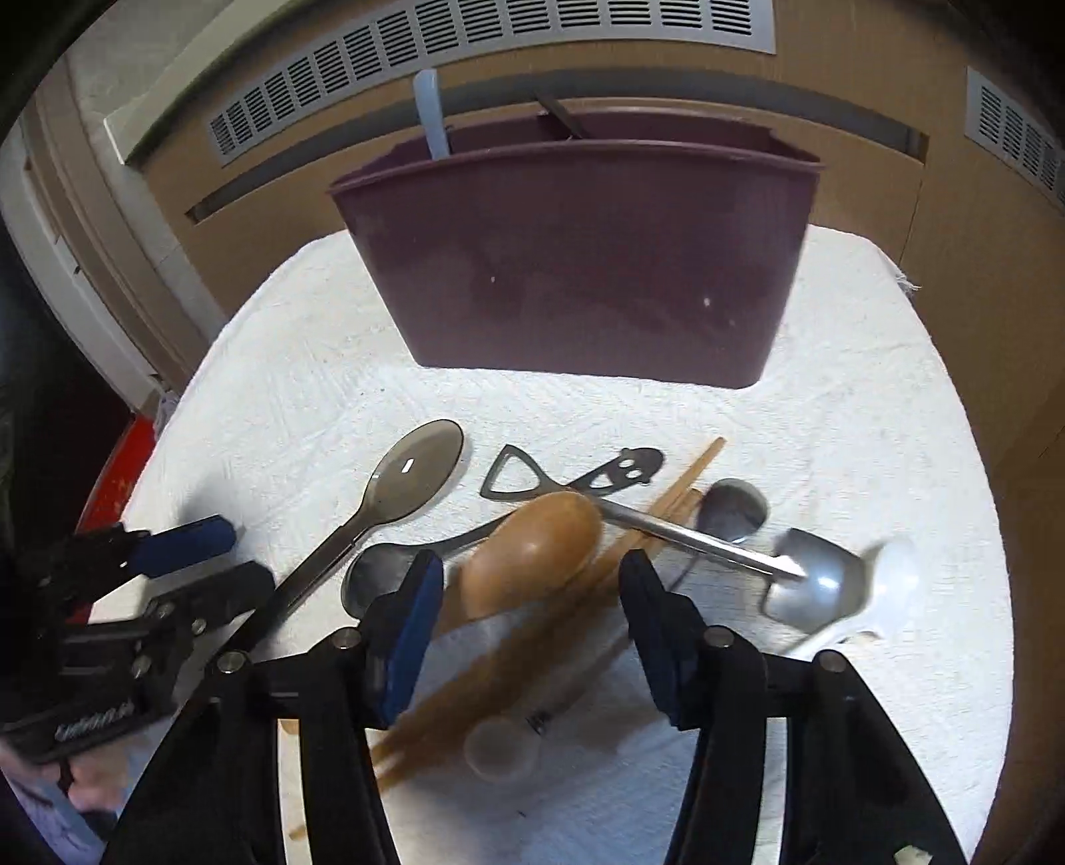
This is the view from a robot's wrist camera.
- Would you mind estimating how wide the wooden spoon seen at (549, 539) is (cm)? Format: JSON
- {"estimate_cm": 3}
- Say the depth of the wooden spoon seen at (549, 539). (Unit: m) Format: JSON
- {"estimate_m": 0.13}
